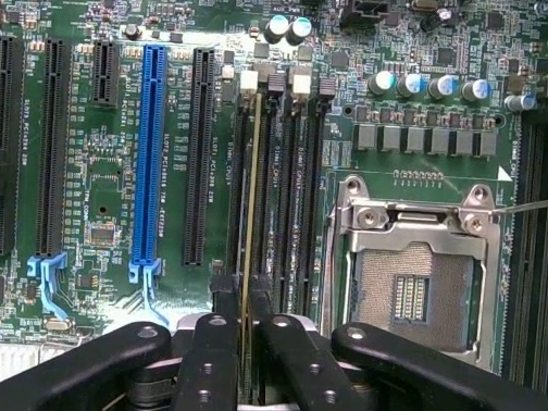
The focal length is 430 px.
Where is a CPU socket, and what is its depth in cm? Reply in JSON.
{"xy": [414, 286], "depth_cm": 18.5}
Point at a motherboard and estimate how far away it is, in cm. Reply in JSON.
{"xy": [111, 211], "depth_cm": 18.5}
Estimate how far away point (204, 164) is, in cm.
18.0
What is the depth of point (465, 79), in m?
0.185
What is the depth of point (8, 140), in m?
0.180
